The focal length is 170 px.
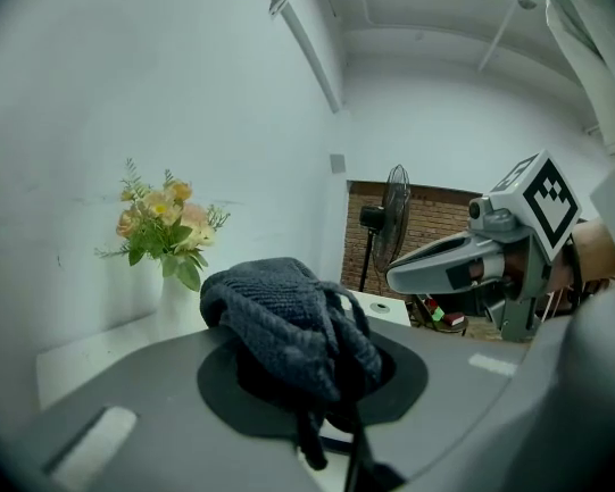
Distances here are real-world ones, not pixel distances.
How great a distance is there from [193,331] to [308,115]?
1261 millimetres

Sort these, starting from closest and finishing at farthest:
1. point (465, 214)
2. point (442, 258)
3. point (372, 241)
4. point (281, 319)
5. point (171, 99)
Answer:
point (281, 319) < point (442, 258) < point (171, 99) < point (372, 241) < point (465, 214)

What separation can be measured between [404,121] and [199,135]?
75.51 inches

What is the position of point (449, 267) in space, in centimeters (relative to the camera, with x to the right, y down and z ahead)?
(11.3, 1.9, 11.5)

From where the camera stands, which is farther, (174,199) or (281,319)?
(174,199)

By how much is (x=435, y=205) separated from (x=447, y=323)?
1245 millimetres

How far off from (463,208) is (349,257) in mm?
1424

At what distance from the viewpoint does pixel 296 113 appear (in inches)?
31.96

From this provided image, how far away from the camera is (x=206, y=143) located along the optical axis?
1.297ft

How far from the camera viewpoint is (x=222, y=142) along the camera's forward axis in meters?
0.45

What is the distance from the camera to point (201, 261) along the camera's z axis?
0.23 m

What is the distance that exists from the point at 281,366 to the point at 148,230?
210 millimetres

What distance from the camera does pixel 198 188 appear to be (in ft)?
1.35

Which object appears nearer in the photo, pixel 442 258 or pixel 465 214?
pixel 442 258

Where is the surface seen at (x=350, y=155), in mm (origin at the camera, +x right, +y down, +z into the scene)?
(460, -954, 1630)

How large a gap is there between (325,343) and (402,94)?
2300 mm

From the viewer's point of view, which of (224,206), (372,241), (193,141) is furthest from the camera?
(372,241)

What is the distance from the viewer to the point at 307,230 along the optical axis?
125.7 cm

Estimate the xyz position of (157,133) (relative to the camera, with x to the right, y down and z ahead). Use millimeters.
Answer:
(-344, -249, 265)

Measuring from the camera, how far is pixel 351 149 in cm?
161.4

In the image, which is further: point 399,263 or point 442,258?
point 399,263

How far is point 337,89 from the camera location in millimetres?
1249

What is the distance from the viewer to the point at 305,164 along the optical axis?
104.5 cm
